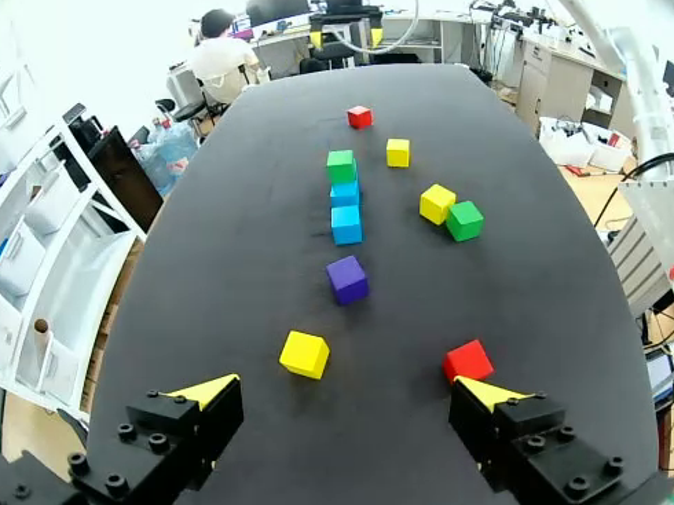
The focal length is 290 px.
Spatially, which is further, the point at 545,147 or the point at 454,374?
the point at 545,147

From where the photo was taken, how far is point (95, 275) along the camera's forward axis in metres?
1.279

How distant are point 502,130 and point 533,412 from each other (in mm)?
540

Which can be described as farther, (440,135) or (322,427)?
(440,135)

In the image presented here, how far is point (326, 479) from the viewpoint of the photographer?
18.1 centimetres

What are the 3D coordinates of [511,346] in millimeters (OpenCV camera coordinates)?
(162, 84, 224)

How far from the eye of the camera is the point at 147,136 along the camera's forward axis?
1870 millimetres

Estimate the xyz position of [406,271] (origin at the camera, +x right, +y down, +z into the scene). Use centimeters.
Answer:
(7.2, 1.9, 29.3)

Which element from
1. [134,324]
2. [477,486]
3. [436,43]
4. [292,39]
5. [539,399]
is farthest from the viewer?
[292,39]

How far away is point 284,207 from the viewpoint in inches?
15.15

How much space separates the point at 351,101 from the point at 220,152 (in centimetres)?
29.8

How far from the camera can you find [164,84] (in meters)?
2.085

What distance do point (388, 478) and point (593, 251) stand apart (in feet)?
1.167

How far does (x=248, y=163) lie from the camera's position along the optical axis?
478 millimetres

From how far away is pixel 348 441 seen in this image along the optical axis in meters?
0.200

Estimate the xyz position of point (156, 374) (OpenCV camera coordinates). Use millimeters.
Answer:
(-205, 132, 258)

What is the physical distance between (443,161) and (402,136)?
0.094 metres

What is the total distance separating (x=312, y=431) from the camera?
209 mm

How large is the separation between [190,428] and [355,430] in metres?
0.180

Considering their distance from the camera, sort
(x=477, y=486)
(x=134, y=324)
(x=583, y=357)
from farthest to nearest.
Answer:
(x=134, y=324), (x=583, y=357), (x=477, y=486)

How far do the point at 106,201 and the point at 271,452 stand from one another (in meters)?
1.856

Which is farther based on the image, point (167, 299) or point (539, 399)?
point (167, 299)

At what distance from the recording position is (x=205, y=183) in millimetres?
465
